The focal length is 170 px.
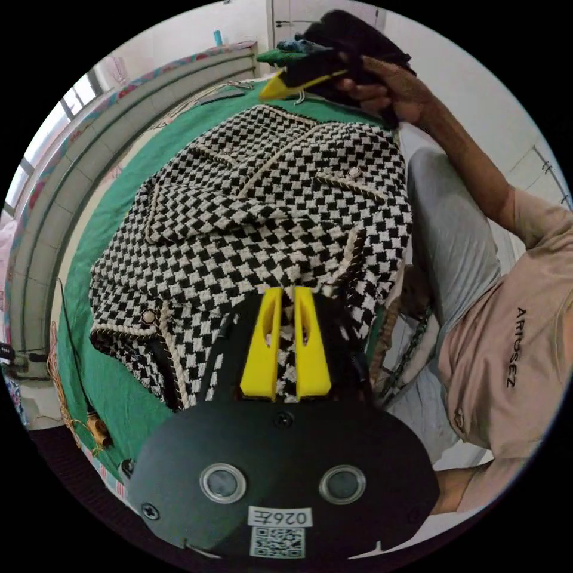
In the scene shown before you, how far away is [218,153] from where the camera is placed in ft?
0.764

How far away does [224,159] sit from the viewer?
228 mm

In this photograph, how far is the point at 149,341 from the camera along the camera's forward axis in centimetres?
17.5

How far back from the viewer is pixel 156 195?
0.693 feet
